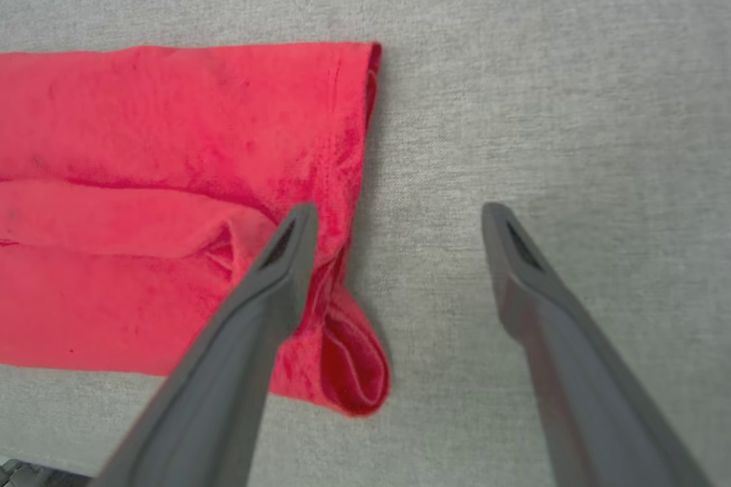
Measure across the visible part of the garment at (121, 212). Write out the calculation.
Real size ≈ 14.2 cm
Edge pixels: (121, 51), (121, 370)
Size in the image = 370 - 51 = 319 px
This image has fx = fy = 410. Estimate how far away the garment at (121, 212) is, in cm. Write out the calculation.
Distance = focal length × real size / size in the image = 410 × 14.2 / 319 = 18.3 cm
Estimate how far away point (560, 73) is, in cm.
15.2
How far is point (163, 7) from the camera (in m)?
0.195
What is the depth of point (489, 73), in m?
0.157
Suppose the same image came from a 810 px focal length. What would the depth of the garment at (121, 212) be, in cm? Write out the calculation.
Distance = focal length × real size / size in the image = 810 × 14.2 / 319 = 36.1 cm
